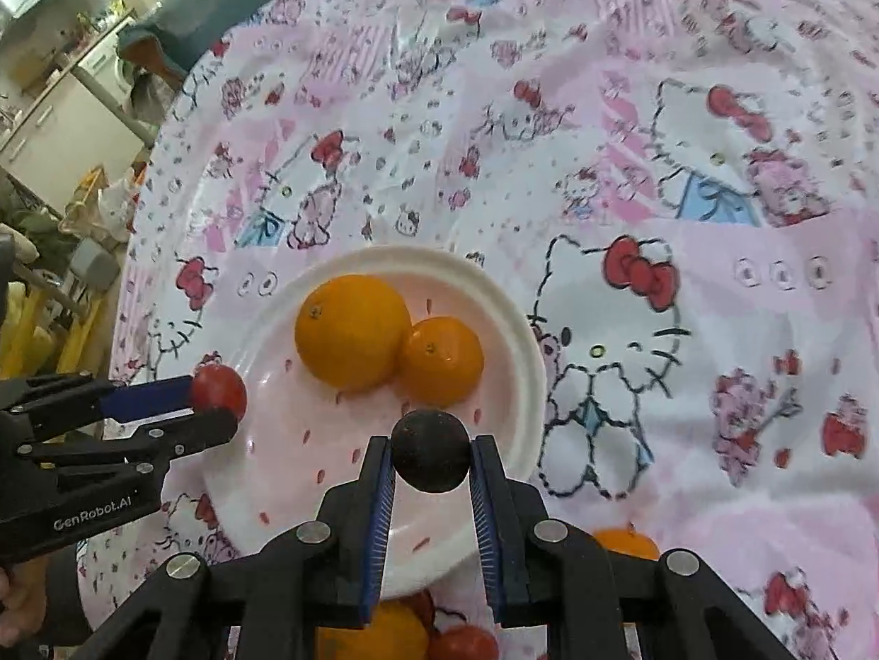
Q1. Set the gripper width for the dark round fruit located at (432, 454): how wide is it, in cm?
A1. 2.1 centimetres

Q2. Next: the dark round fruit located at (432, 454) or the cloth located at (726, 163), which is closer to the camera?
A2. The dark round fruit

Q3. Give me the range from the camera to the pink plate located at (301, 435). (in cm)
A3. 24.7 centimetres

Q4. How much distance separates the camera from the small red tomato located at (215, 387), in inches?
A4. 8.1 inches

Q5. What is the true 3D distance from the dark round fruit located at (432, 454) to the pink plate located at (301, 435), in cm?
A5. 16.0 centimetres

